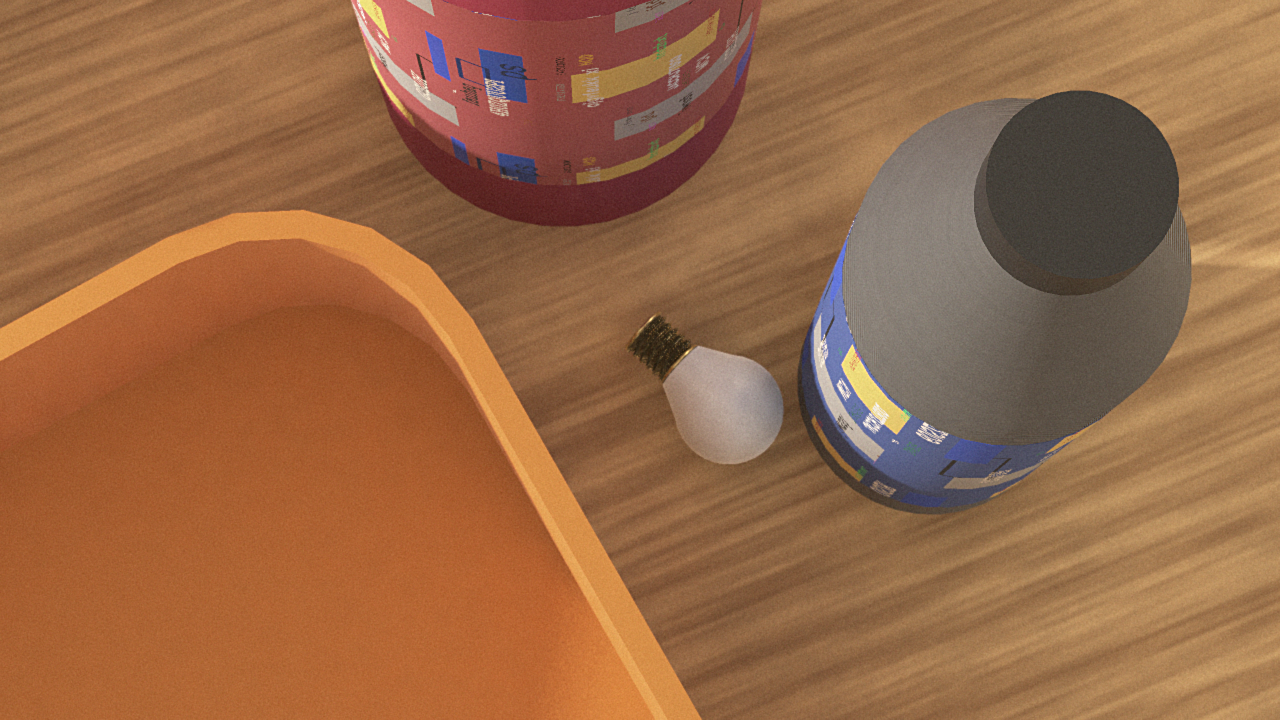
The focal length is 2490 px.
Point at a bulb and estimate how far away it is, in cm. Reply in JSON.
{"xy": [711, 394], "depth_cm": 54.6}
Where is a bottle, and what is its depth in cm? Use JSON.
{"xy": [995, 298], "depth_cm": 40.8}
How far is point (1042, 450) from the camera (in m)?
0.469
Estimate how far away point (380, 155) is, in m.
0.578
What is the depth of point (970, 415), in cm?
43.5
